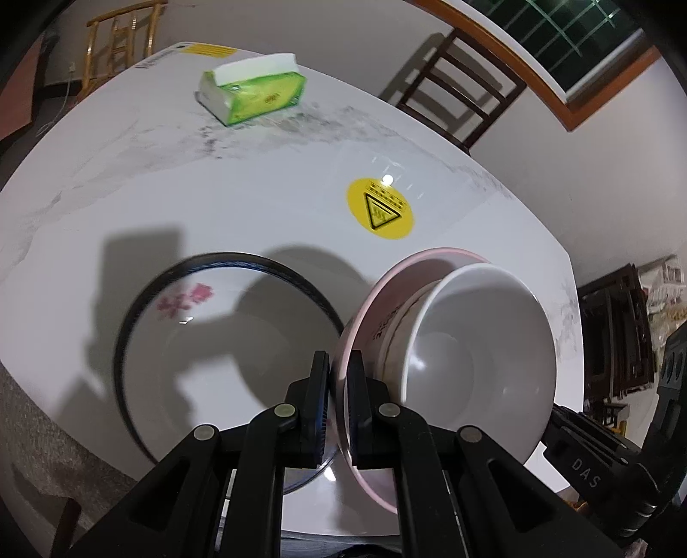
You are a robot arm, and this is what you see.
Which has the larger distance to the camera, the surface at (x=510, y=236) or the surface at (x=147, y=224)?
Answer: Between the surface at (x=510, y=236) and the surface at (x=147, y=224), the greater distance from the camera belongs to the surface at (x=510, y=236).
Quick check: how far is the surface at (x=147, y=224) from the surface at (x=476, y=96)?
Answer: Measured point to point, the surface at (x=147, y=224) and the surface at (x=476, y=96) are 118.7 cm apart.
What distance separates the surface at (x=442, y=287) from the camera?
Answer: The camera depth at the surface at (x=442, y=287) is 10.6 cm.
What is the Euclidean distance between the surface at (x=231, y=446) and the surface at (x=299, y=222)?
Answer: The vector from the surface at (x=231, y=446) to the surface at (x=299, y=222) has a length of 24.2 cm.
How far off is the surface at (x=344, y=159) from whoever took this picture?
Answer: The camera depth at the surface at (x=344, y=159) is 33.6 cm.
